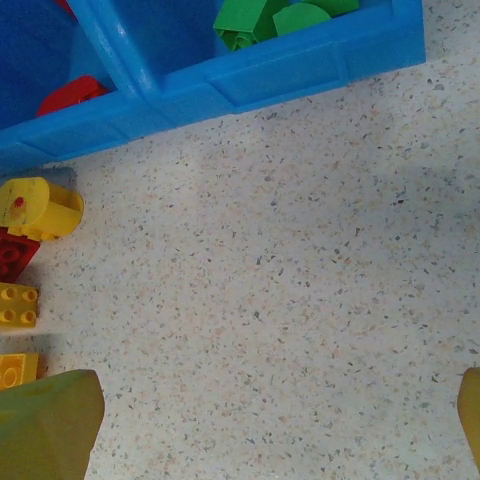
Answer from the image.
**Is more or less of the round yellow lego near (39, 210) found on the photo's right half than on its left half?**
less

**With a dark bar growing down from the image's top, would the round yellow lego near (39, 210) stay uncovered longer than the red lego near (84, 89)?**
yes

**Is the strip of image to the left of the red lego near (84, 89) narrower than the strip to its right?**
yes

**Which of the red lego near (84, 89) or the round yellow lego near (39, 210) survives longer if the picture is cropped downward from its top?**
the round yellow lego

